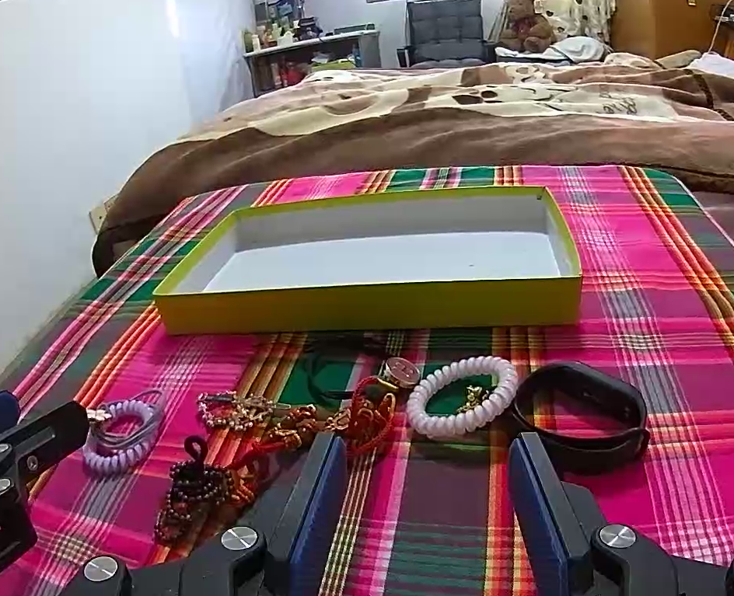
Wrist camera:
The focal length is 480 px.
Depth comparison of the point at 257,336 and the point at 463,291: the farther is the point at 257,336.
The range from the camera to the point at 688,112 is 97.4 cm.
The distance separating the point at 567,250 and the point at 257,336 is roughly 20.9 cm.
The camera is separated from the point at 567,250 by 29.0 cm.
In camera coordinates, the point at 583,311 has a depth of 27.1 cm.
